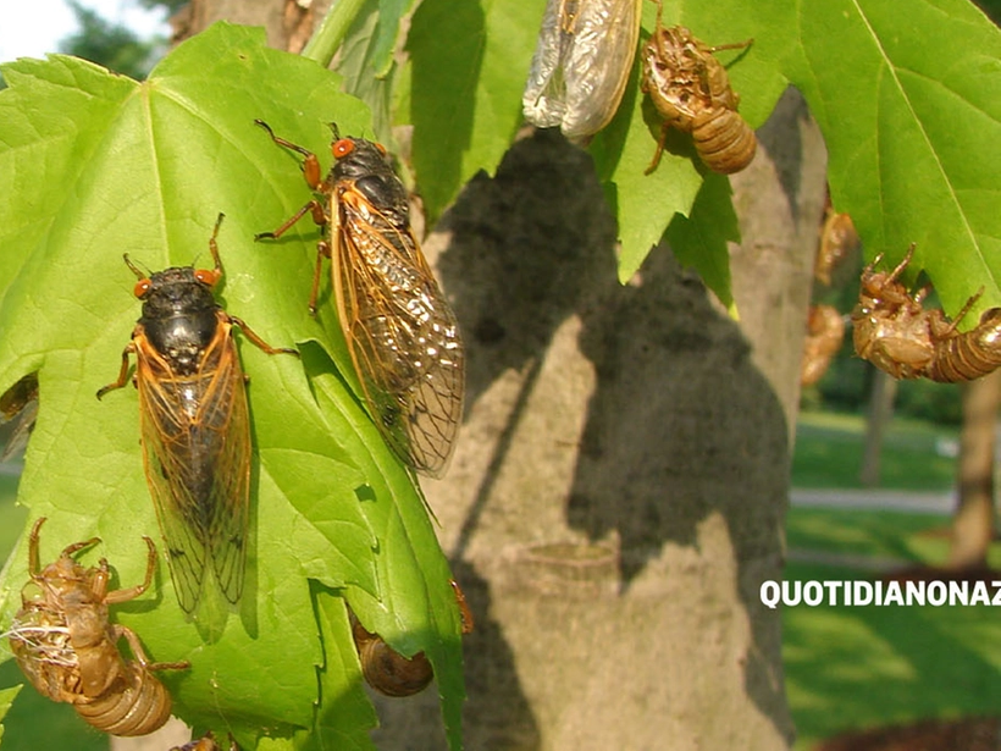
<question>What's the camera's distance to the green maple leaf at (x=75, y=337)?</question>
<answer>The depth is 0.208 m.</answer>
